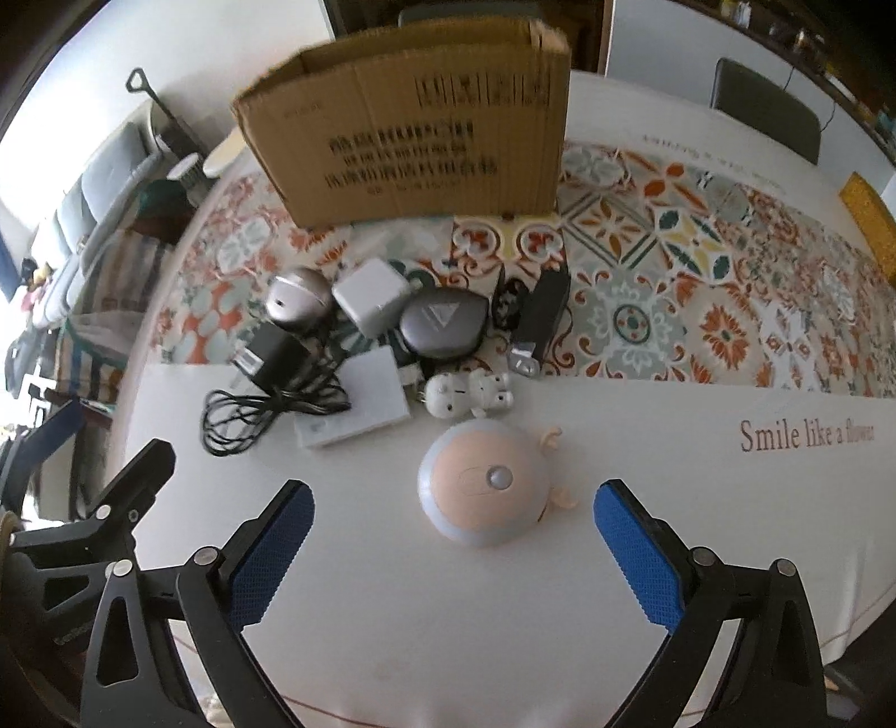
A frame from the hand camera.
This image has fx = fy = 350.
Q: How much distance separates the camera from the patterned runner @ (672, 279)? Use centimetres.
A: Maybe 23.4 cm.
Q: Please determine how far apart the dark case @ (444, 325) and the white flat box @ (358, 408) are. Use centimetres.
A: About 7.3 cm.
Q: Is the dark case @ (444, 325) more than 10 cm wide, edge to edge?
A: No.
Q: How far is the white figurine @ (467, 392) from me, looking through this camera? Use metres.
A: About 0.198 m.
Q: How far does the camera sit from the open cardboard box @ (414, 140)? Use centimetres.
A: The depth is 19.8 cm.
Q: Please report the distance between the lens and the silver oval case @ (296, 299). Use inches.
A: It's roughly 9.0 in from the lens.
